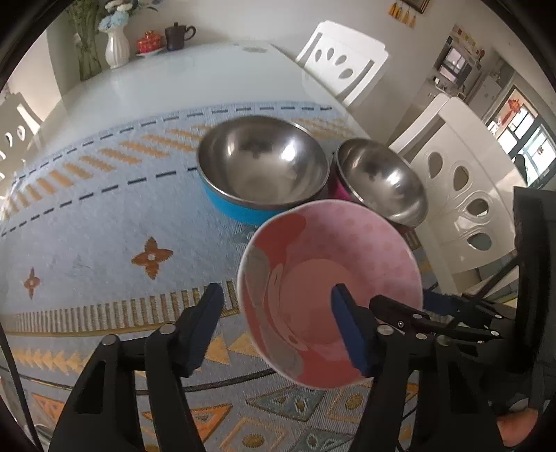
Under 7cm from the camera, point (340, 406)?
nope
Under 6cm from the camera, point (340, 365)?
nope
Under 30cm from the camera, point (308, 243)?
yep
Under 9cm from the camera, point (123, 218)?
nope
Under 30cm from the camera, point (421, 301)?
yep
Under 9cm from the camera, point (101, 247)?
nope
